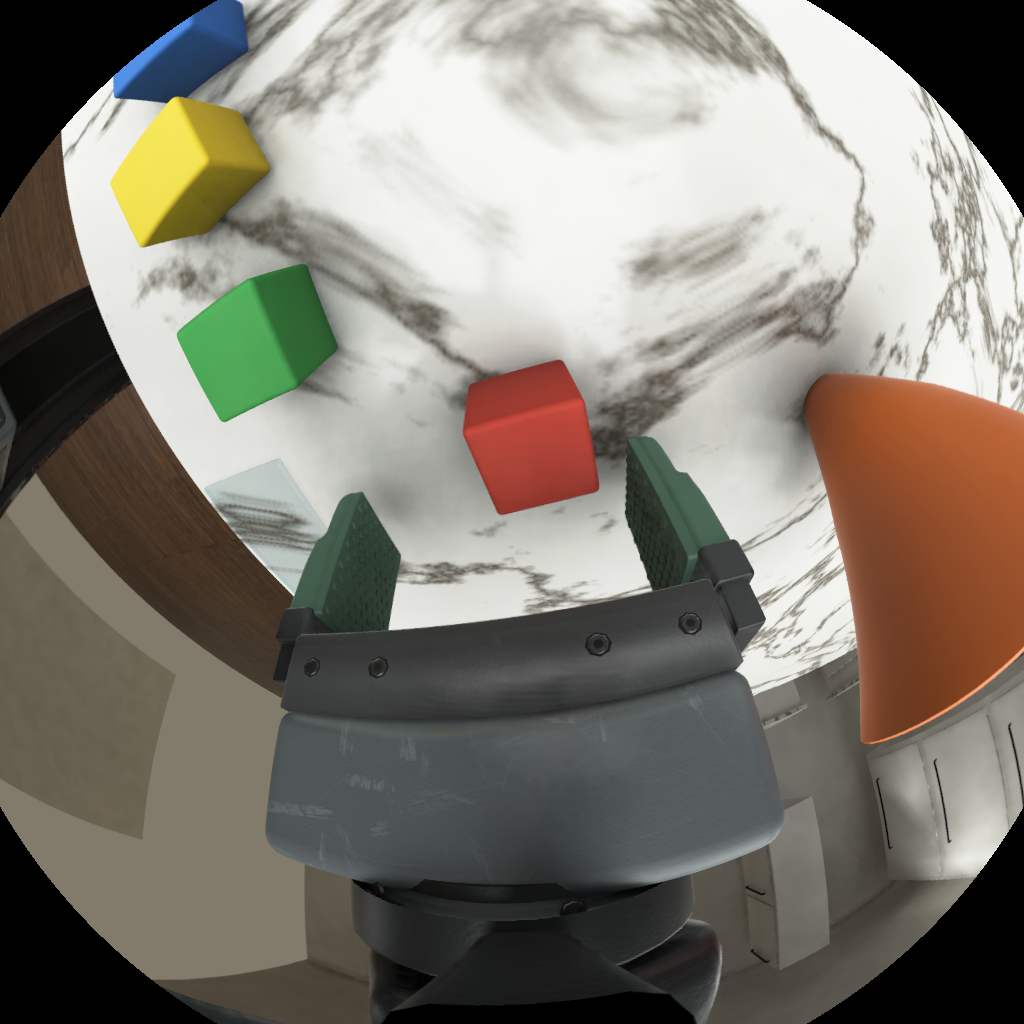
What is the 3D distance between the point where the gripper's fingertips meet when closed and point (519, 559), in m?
0.060

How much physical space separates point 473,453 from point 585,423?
0.032m

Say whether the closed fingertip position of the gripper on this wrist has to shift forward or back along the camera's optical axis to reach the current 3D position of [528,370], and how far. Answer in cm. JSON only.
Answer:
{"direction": "back", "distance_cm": 2.1}

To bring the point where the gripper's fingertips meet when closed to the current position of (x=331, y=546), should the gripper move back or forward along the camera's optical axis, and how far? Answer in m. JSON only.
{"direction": "back", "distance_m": 0.028}

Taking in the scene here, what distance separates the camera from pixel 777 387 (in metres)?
0.117

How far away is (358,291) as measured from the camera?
0.091 metres

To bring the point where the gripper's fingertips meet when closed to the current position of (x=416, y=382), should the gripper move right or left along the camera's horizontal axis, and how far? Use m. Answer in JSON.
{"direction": "left", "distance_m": 0.029}

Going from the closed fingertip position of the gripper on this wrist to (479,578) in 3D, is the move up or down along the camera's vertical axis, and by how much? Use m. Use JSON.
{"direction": "down", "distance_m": 0.040}

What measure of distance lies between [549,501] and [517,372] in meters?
0.044

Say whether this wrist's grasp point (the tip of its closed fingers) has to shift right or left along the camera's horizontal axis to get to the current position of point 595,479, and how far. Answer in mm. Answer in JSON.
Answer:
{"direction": "right", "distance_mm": 30}

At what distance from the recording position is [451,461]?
13.9 cm

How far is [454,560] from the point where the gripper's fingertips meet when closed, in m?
0.063

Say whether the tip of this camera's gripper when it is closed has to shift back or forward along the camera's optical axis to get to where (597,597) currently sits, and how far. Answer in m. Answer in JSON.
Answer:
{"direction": "forward", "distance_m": 0.084}

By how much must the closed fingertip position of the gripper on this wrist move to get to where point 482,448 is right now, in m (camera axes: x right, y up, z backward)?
(-0.004, 0.014, 0.035)

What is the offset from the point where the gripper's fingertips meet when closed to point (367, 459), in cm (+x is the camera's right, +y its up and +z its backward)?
(-5.4, 1.8, -0.5)

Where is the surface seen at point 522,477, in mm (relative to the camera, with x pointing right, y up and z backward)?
(3, 10, -104)

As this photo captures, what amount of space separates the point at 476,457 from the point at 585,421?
3.2 centimetres

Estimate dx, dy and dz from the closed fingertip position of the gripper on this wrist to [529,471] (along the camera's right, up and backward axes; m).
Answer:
(0.010, 0.009, 0.029)

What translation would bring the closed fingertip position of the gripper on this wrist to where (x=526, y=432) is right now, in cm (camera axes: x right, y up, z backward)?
(0.8, 1.8, 3.8)

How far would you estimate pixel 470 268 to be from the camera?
0.294ft
